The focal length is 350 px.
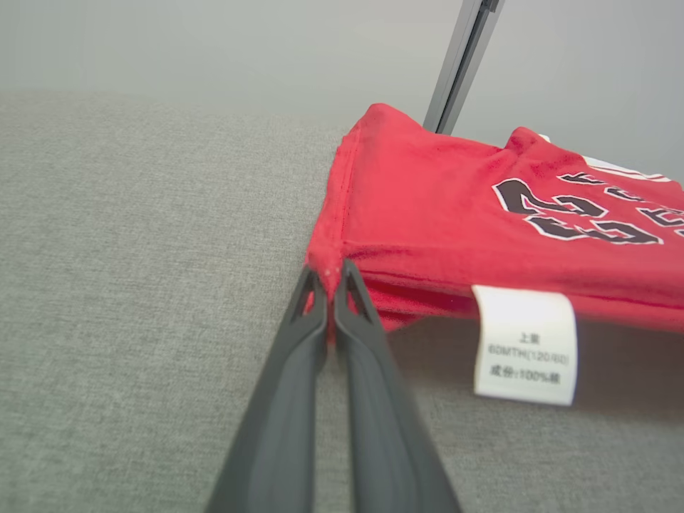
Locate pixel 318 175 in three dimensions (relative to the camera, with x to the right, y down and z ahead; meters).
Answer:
(-0.017, -0.063, 0.270)

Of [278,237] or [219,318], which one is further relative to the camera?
[278,237]

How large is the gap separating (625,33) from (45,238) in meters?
0.851

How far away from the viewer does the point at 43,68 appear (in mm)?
629

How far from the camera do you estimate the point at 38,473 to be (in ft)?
0.373

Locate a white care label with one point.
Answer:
[524, 345]

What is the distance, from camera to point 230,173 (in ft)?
0.831

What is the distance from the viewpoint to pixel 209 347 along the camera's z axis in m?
0.153

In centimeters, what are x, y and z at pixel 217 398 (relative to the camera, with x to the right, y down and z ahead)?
(-4.9, 5.6, 13.9)

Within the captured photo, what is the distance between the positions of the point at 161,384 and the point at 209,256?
7.2 centimetres

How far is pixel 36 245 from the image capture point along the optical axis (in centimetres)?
17.9

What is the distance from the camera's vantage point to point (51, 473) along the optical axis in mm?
114

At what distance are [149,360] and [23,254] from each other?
3.92 inches

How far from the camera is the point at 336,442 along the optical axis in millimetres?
134

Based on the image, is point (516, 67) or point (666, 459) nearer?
point (666, 459)

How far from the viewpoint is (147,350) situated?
0.484 ft

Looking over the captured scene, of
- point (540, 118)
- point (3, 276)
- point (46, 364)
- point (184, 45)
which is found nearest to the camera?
point (46, 364)

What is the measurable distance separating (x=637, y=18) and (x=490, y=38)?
248mm
